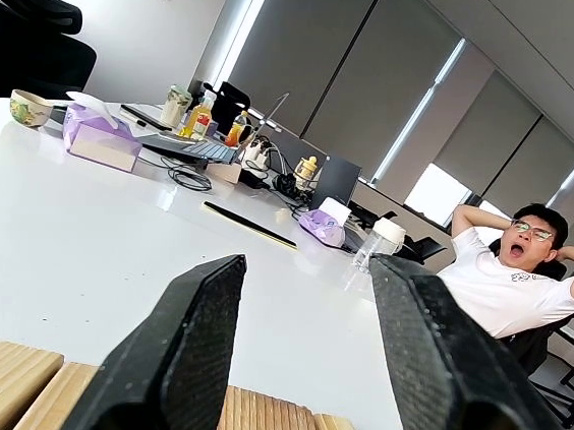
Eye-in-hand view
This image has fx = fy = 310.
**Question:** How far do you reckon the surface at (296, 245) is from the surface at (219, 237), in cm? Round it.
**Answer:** 24

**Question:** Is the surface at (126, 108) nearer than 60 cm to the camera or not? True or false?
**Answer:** false

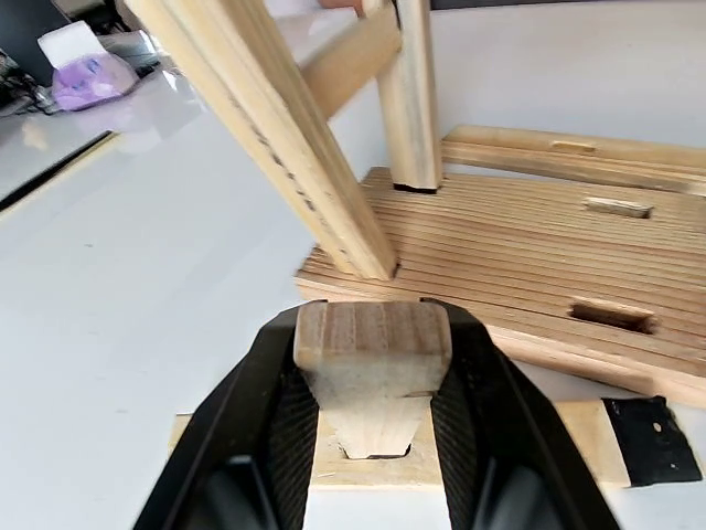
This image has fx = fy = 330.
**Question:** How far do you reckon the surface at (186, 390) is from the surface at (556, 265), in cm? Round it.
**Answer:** 23

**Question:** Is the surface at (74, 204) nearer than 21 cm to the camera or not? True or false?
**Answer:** false

